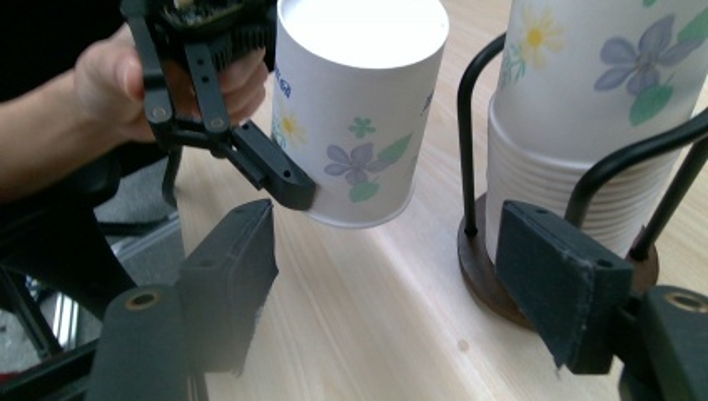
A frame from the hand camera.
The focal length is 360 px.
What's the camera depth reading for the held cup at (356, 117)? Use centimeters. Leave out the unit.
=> 11.5
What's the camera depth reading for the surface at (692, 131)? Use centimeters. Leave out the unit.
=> 10.5
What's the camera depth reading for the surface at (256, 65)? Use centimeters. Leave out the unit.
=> 19.5
